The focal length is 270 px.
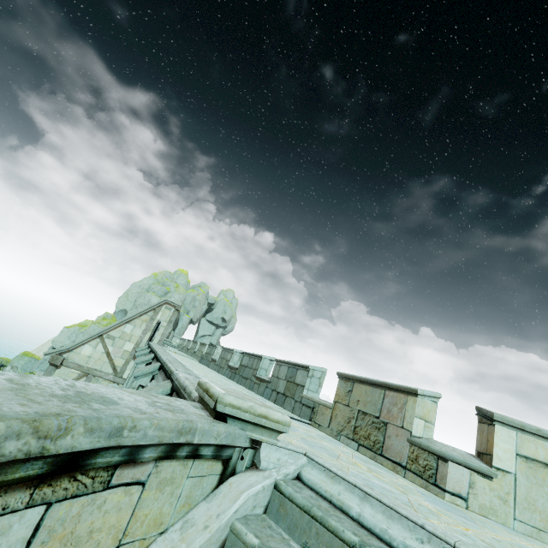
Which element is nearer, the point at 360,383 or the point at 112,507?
the point at 112,507

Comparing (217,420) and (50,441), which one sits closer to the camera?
(50,441)

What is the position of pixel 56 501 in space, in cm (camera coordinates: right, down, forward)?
(-125, 131, 158)

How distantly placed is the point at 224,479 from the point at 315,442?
2.51m

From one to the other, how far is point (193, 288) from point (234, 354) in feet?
118

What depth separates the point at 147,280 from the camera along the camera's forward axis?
37781 millimetres

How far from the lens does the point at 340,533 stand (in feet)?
7.11

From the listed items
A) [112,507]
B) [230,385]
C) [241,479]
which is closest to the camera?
[112,507]

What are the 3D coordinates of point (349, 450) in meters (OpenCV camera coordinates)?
(1.47, 3.44, 5.32)

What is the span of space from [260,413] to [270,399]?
23.0ft

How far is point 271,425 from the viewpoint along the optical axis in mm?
2943

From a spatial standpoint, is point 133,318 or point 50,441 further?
point 133,318

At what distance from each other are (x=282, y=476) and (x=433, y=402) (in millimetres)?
3867

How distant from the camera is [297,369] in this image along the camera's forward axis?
8.75m

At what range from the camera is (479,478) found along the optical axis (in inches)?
162

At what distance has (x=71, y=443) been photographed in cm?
145

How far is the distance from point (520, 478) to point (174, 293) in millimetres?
36992

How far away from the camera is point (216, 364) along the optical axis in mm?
16312

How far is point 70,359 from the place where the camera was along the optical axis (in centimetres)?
1739

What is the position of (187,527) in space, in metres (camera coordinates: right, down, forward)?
(-0.68, 2.01, 2.17)

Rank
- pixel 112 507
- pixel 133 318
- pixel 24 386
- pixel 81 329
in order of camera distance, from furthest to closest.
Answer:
1. pixel 81 329
2. pixel 133 318
3. pixel 112 507
4. pixel 24 386

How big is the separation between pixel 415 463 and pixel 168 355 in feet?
28.1

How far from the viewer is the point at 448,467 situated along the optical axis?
418cm
